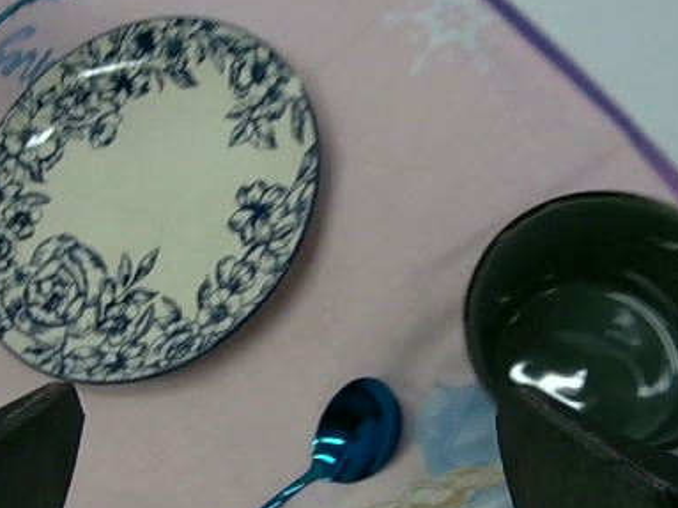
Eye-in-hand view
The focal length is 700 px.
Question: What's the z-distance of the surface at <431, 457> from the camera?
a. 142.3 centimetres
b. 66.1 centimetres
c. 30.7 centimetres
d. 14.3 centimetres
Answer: c.

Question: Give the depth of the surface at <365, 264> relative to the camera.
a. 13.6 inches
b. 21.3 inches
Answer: a.

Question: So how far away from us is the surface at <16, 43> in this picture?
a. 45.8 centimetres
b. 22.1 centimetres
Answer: a.

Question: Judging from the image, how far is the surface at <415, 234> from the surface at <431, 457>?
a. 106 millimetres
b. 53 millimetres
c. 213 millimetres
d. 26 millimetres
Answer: a.

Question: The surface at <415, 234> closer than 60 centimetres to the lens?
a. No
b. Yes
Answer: b.

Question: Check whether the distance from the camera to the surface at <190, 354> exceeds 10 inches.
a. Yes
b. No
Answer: a.

